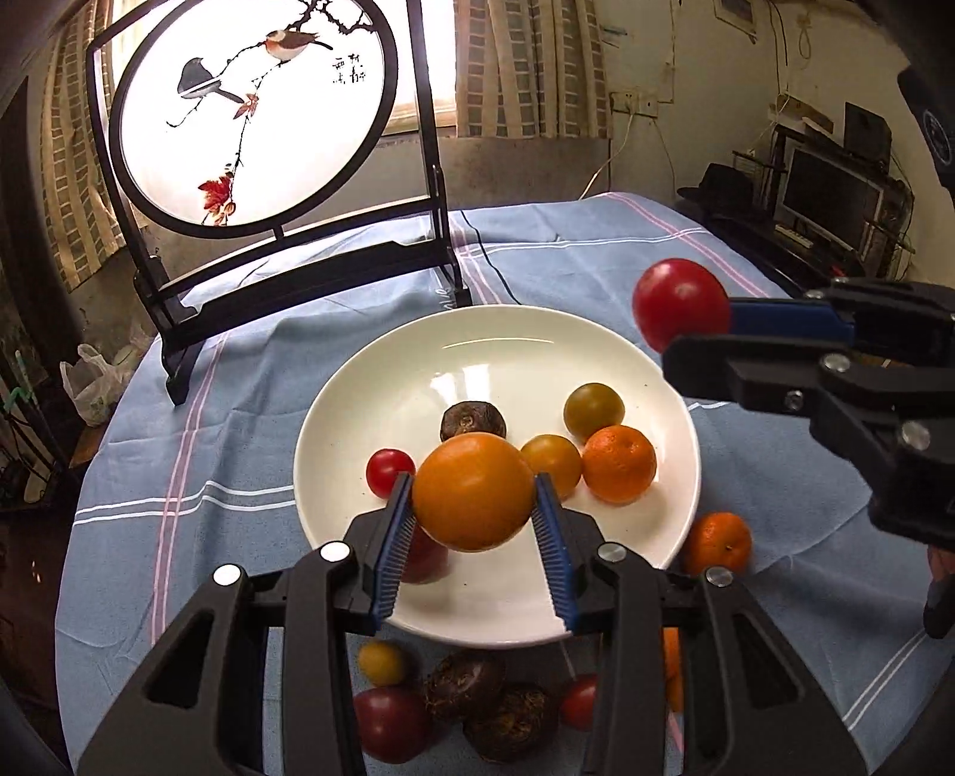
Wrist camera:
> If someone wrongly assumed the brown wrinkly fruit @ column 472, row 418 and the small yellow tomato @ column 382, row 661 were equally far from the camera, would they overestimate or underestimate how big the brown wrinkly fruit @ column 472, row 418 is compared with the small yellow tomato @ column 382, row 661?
underestimate
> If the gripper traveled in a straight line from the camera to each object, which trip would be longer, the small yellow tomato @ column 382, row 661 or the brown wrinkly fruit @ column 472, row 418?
the brown wrinkly fruit
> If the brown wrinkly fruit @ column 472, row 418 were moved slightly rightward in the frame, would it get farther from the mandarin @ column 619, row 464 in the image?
no
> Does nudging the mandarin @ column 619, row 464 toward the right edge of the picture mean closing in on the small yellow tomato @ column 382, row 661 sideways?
no
